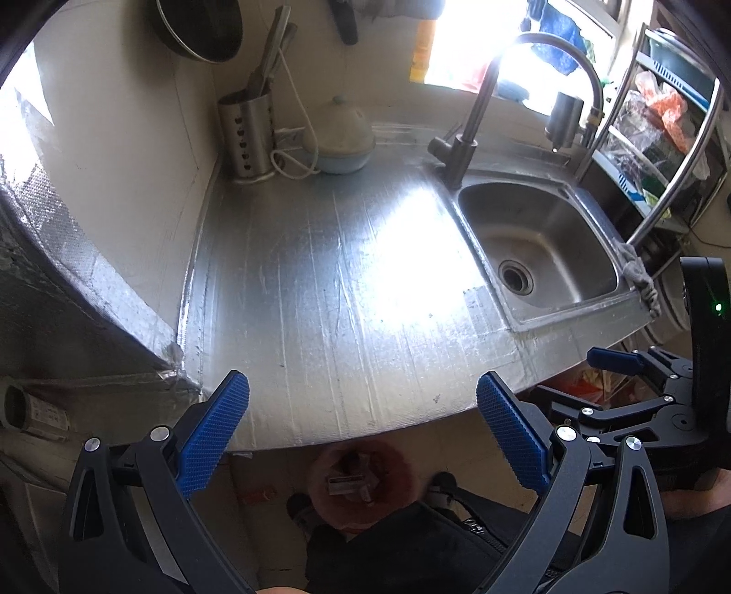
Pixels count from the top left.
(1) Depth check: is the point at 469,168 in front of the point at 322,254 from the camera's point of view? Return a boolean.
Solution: False
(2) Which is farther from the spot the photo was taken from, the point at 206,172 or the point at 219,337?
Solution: The point at 206,172.
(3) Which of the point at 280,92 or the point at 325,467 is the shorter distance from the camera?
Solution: The point at 280,92.
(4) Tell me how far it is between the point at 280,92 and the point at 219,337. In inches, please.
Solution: 18.6 in.
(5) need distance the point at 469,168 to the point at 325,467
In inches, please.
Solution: 34.6 in.
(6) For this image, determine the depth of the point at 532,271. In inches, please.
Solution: 26.7 in.
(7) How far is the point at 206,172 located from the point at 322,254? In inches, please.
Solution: 10.1 in.
